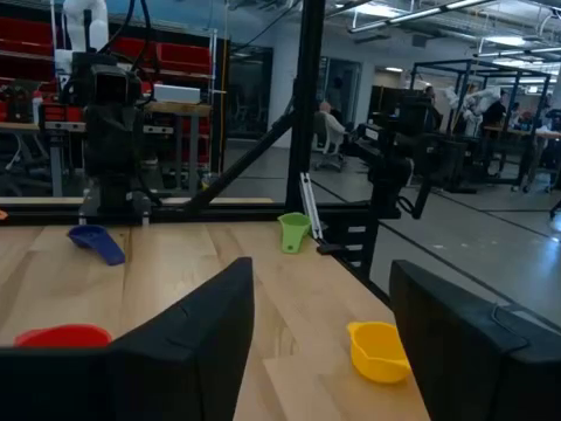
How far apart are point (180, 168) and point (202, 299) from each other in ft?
11.732

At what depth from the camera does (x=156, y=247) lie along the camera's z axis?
63.8cm

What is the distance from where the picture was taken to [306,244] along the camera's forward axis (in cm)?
71.0

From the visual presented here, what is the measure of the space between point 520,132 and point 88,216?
5.673 meters

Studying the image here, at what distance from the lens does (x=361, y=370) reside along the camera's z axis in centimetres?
37.2

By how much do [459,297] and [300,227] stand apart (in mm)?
634

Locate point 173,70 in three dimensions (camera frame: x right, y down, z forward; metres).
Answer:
(-1.138, -1.491, 4.091)

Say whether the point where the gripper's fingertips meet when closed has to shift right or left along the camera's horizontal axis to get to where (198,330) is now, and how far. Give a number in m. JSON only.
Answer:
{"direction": "left", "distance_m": 0.029}

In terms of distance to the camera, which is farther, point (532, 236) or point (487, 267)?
point (532, 236)

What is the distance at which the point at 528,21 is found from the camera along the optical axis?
5155mm

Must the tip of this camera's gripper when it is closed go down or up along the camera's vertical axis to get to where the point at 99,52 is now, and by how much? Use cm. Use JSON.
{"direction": "up", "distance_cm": 28.6}

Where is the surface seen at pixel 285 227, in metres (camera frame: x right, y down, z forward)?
(0.010, 0.032, 0.706)

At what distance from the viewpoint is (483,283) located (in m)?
2.666

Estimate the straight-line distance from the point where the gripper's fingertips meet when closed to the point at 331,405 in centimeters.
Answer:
27.8

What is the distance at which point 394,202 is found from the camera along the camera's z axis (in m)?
0.937

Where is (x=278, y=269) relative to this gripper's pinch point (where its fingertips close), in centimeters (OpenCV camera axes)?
(-1.7, 7.3, 48.9)

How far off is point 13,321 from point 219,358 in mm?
453

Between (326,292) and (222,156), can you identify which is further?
(222,156)

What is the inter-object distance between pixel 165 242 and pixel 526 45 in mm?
6406

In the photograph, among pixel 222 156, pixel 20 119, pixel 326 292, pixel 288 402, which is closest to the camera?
pixel 288 402

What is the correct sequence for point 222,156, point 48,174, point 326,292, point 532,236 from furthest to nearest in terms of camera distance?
1. point 222,156
2. point 532,236
3. point 48,174
4. point 326,292

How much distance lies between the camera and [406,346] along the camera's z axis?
9.5 centimetres

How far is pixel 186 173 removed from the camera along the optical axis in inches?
147.63

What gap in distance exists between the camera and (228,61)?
15.109 ft

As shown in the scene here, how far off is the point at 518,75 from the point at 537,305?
156.76 inches

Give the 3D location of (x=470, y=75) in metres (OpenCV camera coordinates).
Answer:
(2.690, -1.911, 5.234)

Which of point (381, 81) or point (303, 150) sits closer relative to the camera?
point (303, 150)
